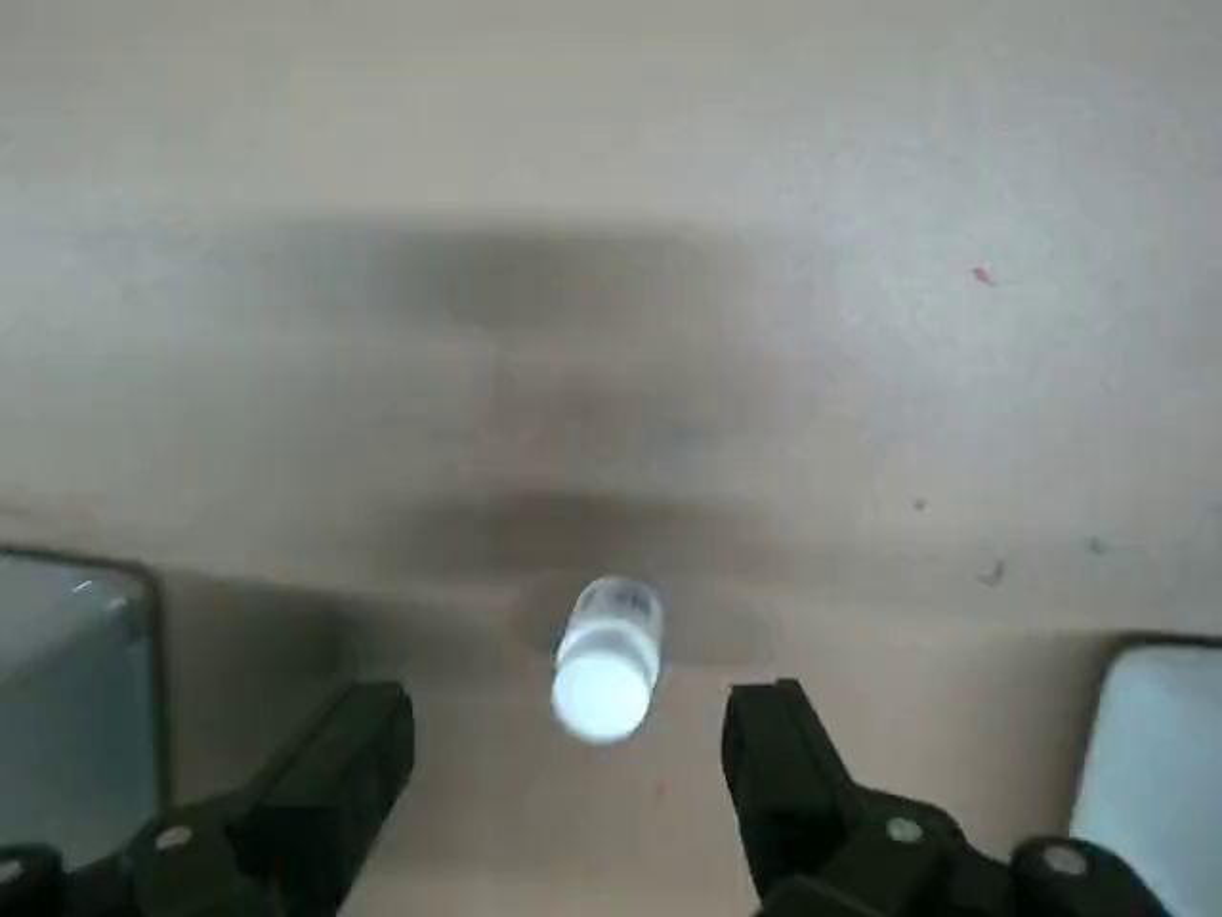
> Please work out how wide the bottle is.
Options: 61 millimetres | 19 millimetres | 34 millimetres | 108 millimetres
34 millimetres
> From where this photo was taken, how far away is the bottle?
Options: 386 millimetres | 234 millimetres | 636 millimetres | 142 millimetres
234 millimetres
